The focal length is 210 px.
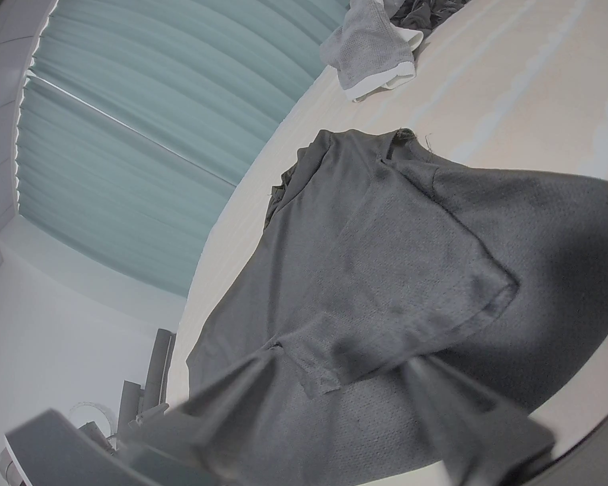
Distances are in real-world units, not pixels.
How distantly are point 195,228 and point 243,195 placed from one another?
4.057 ft

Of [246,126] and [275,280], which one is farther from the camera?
[246,126]

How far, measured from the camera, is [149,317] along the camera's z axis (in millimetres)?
1950

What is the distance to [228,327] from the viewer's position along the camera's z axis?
0.306 m

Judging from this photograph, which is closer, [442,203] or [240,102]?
[442,203]

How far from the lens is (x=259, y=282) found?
10.84 inches

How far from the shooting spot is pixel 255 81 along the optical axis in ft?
3.740

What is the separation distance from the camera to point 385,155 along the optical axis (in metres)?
0.153

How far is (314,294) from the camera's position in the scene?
158 mm

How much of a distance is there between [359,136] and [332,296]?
167mm

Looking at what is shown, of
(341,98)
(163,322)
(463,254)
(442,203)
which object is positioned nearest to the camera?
(463,254)

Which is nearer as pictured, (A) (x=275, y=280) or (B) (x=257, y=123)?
(A) (x=275, y=280)

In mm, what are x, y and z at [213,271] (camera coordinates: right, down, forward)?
(-298, 93, 653)

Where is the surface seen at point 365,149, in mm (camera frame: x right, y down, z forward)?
(55, -87, 178)

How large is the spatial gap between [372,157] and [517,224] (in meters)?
0.130

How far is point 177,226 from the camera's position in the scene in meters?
1.738

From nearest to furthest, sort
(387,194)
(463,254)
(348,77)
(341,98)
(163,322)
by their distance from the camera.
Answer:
(463,254), (387,194), (348,77), (341,98), (163,322)

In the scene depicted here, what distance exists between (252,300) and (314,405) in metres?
0.181

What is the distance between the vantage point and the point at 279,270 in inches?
9.33

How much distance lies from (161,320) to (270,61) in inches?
102.55

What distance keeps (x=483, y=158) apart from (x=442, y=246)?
6.9cm

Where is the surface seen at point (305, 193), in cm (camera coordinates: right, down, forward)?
(0.1, -6.5, 26.9)

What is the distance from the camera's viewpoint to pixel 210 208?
1678 millimetres
